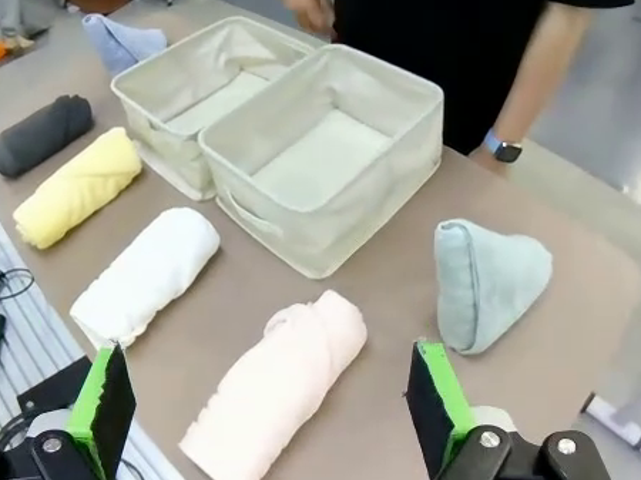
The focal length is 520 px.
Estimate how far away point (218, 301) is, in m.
0.67
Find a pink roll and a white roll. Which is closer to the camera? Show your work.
Pink roll: at (275, 392), depth ≈ 49.8 cm
White roll: at (148, 277), depth ≈ 62.3 cm
Compare the depths: 49.8 < 62.3
Answer: pink roll
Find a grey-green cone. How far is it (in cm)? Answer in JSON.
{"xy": [486, 281], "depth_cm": 48.0}
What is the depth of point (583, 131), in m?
1.97
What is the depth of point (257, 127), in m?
0.75
